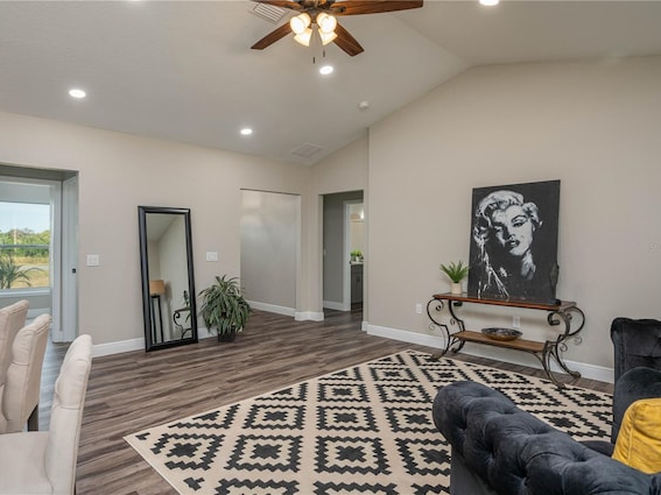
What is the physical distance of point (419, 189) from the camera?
5.34 meters

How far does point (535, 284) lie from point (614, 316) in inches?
28.8

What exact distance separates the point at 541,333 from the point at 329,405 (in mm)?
2589

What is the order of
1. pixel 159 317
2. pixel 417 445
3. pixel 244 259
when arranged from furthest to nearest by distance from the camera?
pixel 244 259 > pixel 159 317 > pixel 417 445

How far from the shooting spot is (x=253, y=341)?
545 centimetres

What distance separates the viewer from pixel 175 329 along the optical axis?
519cm

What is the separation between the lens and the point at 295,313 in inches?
279

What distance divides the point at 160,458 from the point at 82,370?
1430 millimetres

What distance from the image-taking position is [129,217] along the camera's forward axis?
4835mm

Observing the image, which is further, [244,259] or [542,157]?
[244,259]

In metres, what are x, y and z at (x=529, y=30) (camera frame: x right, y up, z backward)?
(1.74, 1.90, -3.57)

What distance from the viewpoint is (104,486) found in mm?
2148

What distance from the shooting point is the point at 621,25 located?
320cm

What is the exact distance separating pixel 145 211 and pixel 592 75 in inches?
202

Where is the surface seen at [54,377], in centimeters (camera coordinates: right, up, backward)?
(-274, -129, -388)

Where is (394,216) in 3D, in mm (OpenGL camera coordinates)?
(882, 436, -5585)

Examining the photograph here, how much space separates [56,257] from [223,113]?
2.98 metres

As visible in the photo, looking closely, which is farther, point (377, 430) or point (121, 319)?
point (121, 319)

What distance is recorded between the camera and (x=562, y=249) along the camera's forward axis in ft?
14.0

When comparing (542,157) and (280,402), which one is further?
(542,157)

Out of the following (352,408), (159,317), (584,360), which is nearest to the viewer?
(352,408)

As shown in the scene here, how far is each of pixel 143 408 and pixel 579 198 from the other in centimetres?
454

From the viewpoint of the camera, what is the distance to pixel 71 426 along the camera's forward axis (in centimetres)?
129
